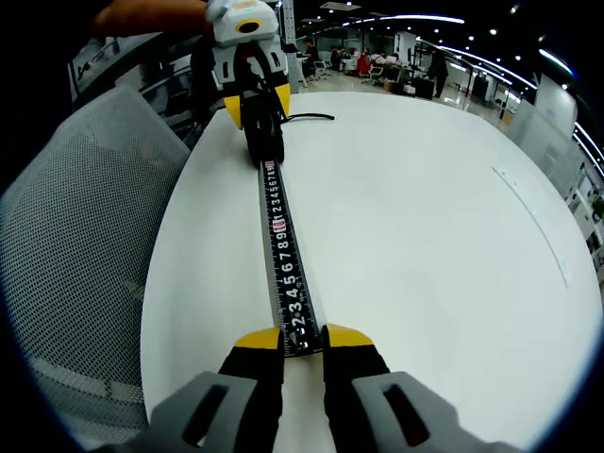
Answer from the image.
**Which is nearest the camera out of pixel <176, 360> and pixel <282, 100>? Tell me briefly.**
Pixel <176, 360>, it seems.

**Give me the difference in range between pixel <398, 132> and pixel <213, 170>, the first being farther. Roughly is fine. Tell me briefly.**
My estimate is 6 cm.

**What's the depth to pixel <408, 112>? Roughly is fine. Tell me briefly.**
Looks like 41 cm.

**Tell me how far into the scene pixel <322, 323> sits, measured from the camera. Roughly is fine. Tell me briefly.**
13 cm from the camera.

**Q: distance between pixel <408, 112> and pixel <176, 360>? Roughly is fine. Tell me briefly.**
Roughly 63 cm.

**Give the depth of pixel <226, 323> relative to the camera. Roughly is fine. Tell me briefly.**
Pixel <226, 323> sits about 13 cm away.

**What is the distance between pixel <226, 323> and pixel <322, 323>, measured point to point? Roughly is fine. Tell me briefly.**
Just about 7 cm.

